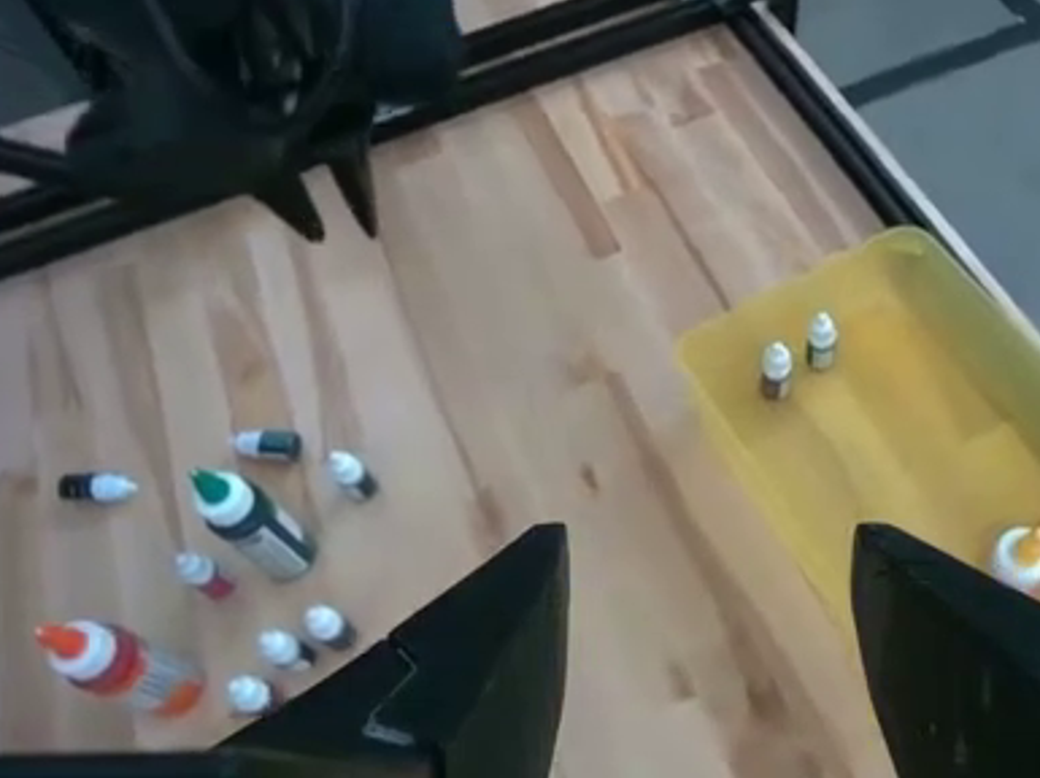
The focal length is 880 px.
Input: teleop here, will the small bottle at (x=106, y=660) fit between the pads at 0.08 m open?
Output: Yes
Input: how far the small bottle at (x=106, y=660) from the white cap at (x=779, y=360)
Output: 0.410 m
